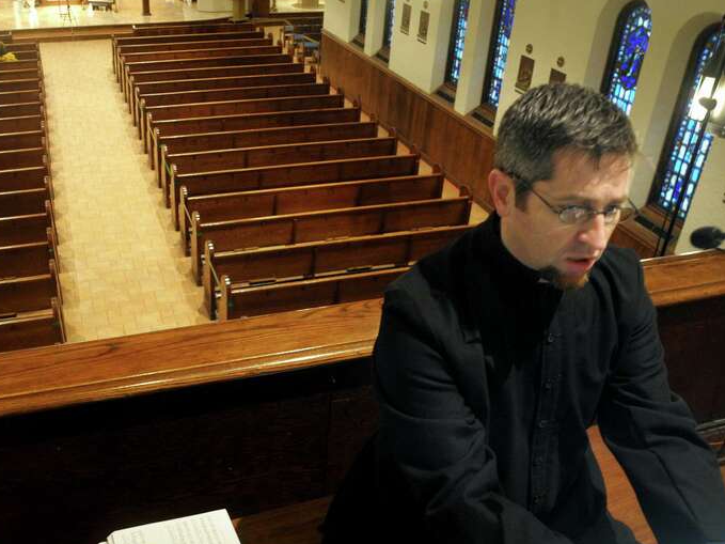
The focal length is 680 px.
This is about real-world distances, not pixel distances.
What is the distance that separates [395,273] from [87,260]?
3.29 metres

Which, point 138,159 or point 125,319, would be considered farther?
point 138,159

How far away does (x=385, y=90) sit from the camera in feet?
38.8

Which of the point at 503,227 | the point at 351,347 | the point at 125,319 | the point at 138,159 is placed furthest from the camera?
the point at 138,159

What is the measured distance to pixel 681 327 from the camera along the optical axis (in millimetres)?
2511

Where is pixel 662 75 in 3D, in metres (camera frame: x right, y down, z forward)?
(2.68, -1.79, 6.64)

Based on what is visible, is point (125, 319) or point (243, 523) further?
point (125, 319)

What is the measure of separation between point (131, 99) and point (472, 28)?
5461mm

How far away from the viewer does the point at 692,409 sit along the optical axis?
2.78 metres

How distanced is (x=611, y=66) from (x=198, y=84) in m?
5.86

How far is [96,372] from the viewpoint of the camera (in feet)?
5.58

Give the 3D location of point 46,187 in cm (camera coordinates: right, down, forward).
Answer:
(-329, -88, 667)

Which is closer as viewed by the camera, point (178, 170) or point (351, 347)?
point (351, 347)

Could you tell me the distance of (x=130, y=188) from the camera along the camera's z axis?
328 inches

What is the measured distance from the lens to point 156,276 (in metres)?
6.44

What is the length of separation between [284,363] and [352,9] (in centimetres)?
1235

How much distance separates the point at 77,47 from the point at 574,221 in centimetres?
1633

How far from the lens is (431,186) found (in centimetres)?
726

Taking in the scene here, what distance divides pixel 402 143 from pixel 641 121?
11.4 ft

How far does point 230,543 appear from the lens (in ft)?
5.21

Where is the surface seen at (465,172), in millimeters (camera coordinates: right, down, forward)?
(1390, -1391, 9803)

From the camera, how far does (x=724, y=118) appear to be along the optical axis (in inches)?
153

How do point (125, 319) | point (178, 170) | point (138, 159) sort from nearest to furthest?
1. point (125, 319)
2. point (178, 170)
3. point (138, 159)
